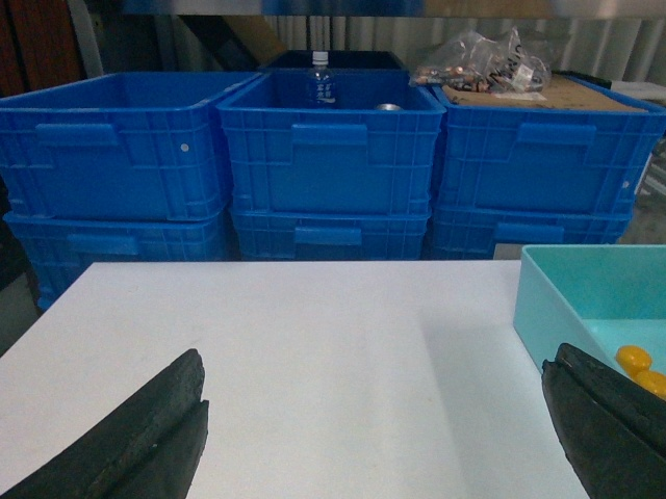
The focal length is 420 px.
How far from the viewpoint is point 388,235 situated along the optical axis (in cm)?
65.3

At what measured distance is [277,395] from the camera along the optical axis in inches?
15.85

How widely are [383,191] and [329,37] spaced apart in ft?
5.03

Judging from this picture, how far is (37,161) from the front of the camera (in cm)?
56.2

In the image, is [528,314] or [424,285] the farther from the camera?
[424,285]

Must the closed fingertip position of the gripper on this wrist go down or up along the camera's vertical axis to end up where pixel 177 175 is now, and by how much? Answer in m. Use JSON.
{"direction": "up", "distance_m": 0.137}

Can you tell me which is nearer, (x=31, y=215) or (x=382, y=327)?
(x=382, y=327)

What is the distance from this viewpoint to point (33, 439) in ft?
1.19

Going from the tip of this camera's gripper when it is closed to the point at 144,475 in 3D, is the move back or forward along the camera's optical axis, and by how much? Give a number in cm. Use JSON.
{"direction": "back", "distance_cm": 2.6}

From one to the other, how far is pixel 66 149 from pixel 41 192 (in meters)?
0.09

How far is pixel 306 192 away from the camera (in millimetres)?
623

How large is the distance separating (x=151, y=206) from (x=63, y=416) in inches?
11.89

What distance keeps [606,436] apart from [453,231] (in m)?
0.62

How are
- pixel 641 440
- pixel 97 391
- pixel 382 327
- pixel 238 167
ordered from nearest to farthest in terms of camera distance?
pixel 641 440
pixel 97 391
pixel 382 327
pixel 238 167

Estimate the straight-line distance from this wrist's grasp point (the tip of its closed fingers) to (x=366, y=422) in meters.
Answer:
0.30

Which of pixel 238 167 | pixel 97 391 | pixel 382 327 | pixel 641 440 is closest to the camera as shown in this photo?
pixel 641 440

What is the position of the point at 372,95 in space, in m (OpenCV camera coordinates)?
(0.063, -0.362, 0.921)

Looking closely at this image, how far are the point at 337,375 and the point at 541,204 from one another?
0.44 meters

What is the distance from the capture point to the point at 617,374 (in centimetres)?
8.5

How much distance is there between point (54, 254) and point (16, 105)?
21.4 cm

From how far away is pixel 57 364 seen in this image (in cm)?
43.8

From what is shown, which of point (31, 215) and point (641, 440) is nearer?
point (641, 440)

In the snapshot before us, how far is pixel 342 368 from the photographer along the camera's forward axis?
43.5 centimetres

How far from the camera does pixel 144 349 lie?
0.46 meters

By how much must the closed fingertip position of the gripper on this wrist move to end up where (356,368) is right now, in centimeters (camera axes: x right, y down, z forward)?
(0.5, 9.0, 33.5)

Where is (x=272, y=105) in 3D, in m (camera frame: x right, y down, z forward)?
(-0.149, -0.325, 0.880)

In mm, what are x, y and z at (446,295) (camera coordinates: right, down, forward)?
(135, 47, 547)
